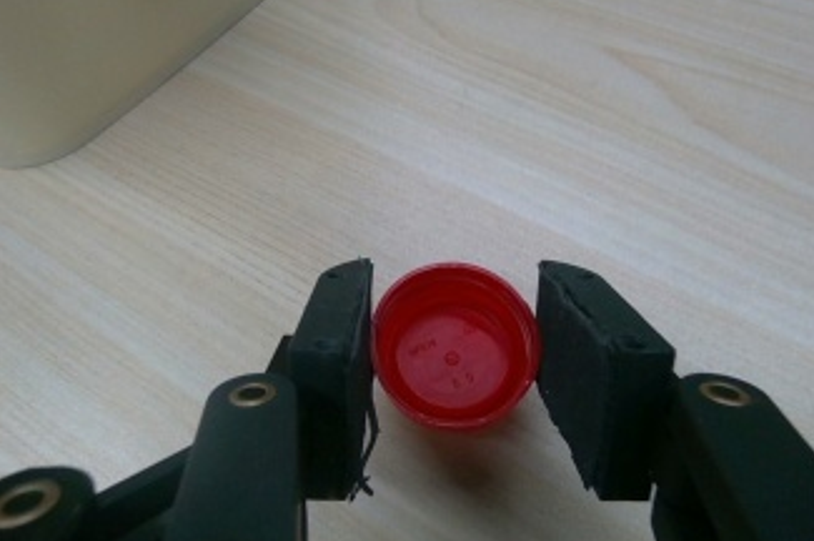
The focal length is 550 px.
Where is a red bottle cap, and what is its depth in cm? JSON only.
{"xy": [454, 336], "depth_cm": 9.5}
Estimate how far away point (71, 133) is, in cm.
16.0
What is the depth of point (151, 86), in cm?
17.2
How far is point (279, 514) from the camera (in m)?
0.050
